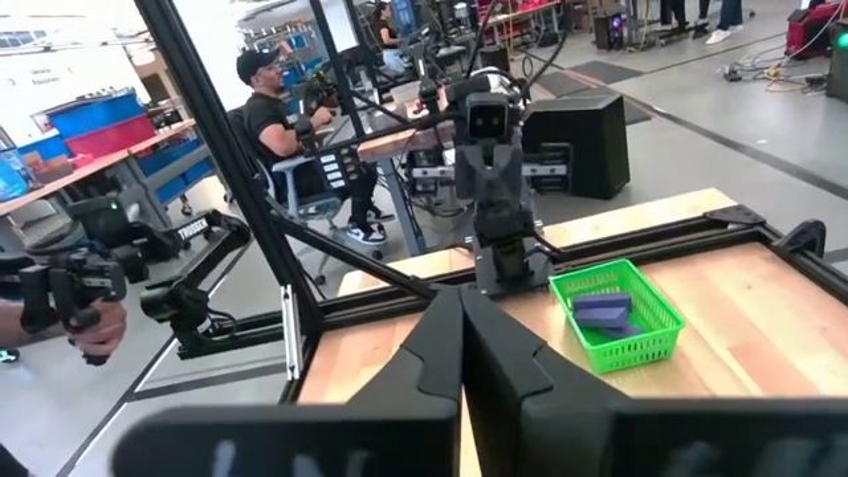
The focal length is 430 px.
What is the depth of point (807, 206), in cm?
193.2
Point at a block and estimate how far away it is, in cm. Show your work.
Location: (596, 317)
Opposite edges: (574, 318), (627, 318)
Span in the image = 627 - 574 = 53 px
Physical span: about 6.5 cm
Depth = focal length * physical span / span in the image = 430 * 6.5 / 53 = 52.7 cm
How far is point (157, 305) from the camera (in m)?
0.729
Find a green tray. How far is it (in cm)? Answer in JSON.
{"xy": [614, 277], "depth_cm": 59.7}
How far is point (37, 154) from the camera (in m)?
2.993
